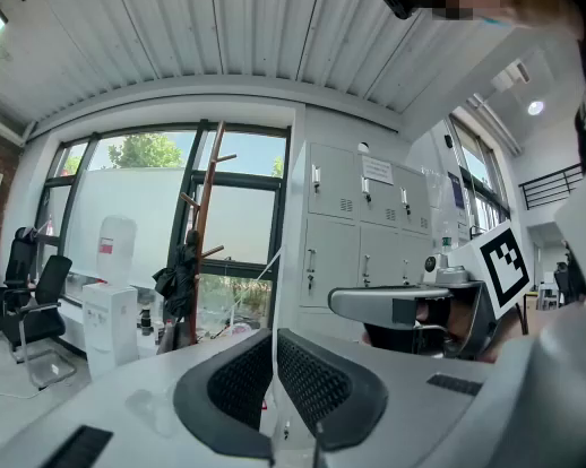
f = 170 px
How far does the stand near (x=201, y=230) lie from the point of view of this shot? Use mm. That's 550 millimetres.
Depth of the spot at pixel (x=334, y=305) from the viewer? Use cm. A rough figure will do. That's 15 centimetres.
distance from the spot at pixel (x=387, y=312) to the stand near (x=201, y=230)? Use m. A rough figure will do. That's roughly 0.59 metres.
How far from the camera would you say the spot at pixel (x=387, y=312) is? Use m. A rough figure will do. I'd say 0.12 metres.
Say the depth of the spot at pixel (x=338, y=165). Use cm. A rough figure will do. The camera is 92 centimetres from the spot at pixel (x=338, y=165).
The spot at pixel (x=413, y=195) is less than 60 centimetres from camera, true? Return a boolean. False
